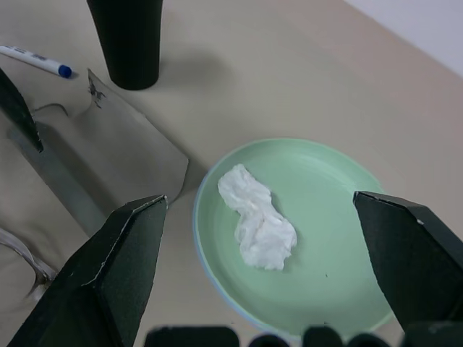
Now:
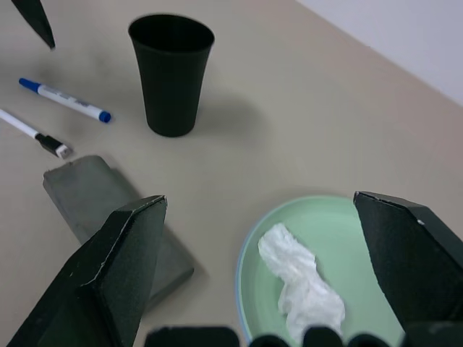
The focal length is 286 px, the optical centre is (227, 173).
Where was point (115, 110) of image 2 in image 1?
[74, 64]
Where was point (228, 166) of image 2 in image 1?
[192, 116]
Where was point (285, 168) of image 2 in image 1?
[249, 116]
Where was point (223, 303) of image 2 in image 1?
[187, 239]
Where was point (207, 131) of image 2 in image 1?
[171, 83]
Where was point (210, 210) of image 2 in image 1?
[174, 157]
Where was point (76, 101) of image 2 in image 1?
[33, 55]
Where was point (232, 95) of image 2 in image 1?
[197, 48]
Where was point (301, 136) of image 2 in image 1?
[266, 86]
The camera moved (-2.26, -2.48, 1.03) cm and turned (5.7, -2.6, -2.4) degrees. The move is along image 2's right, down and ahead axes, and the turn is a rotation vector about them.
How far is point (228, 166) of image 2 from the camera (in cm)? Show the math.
In image 1: (192, 116)
Lens distortion: small
Corrected for the turn = (192, 116) rotated by (-5.7, 2.6, 2.4) degrees = (207, 144)
Disparity in y = 144 - 166 = -22 px
Pixels from centre = 144 - 173 = -29 px
Depth = (focal length * move down - pixels from centre * move ahead) / disparity = (286 * (-2.48) - (-29) * 1.03) / (-22) = (-709.28 - (-29.87)) / (-22) = -679.41 / (-22) = 30.9 cm
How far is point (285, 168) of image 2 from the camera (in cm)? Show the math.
In image 1: (249, 116)
Lens distortion: small
Corrected for the turn = (249, 116) rotated by (-5.7, 2.6, 2.4) degrees = (263, 146)
Disparity in x = 263 - 285 = -22 px
Pixels from centre = 263 - 227 = 36 px
Depth = (focal length * move right - pixels from centre * move ahead) / disparity = (286 * (-2.26) - 36 * 1.03) / (-22) = (-646.36 - 37.08) / (-22) = -683.44 / (-22) = 31.1 cm
